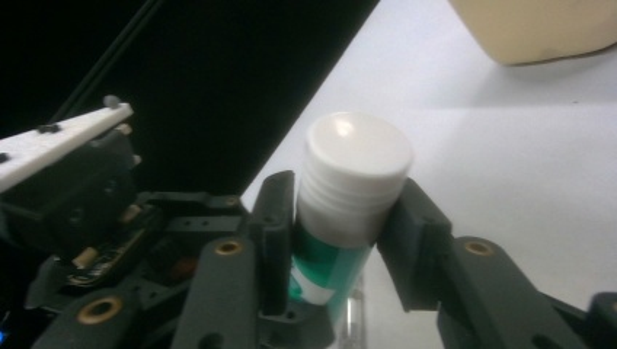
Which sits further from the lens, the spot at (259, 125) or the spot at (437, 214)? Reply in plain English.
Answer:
Of the spot at (437, 214) and the spot at (259, 125), the one with the larger depth is the spot at (259, 125).
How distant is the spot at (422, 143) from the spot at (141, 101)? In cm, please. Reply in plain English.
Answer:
As the crow flies, the spot at (141, 101) to the spot at (422, 143) is 104.1 cm.
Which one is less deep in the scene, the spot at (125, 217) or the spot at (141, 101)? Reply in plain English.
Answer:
Of the spot at (125, 217) and the spot at (141, 101), nearest the camera position is the spot at (125, 217).
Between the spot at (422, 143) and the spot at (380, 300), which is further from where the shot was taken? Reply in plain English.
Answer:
From the camera's viewpoint, the farther of the spot at (380, 300) and the spot at (422, 143) is the spot at (422, 143).
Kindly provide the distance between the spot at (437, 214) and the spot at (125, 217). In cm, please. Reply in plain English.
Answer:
Straight-line distance, the spot at (437, 214) to the spot at (125, 217): 14.6 cm.
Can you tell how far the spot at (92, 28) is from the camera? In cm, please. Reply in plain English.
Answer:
As far as I can tell, the spot at (92, 28) is 98.0 cm from the camera.
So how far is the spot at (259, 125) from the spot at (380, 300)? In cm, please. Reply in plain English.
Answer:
The actual distance between the spot at (259, 125) and the spot at (380, 300) is close to 103.7 cm.
